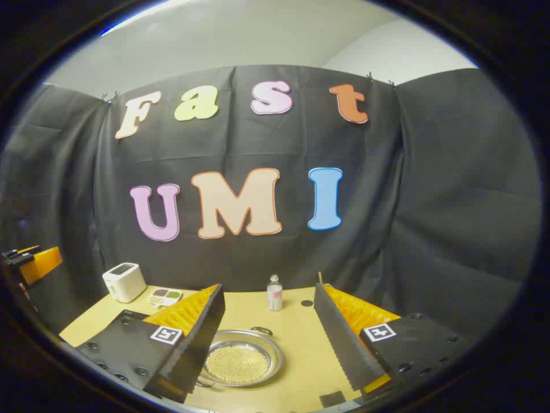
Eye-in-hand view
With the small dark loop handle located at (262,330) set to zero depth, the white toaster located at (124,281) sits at 3.4 inches.
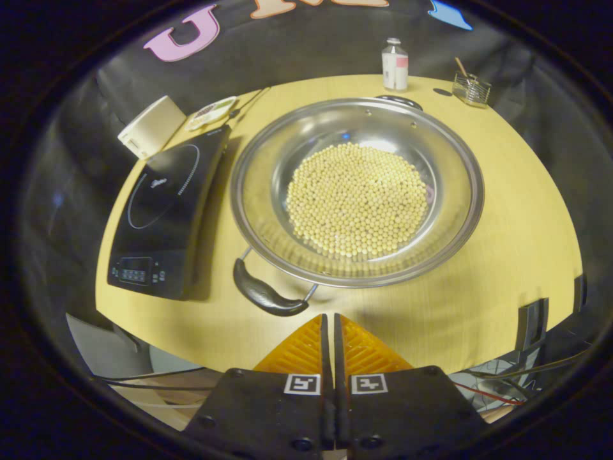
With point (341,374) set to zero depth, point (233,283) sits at 7.4 inches.
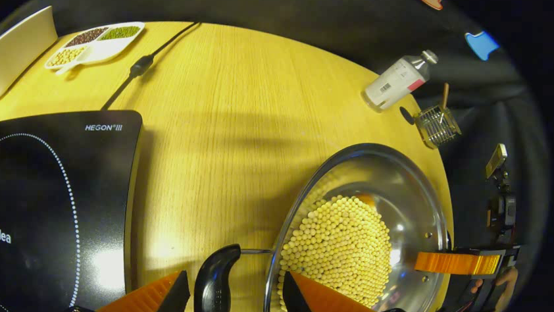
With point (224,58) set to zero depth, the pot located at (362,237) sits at -2.5 inches.
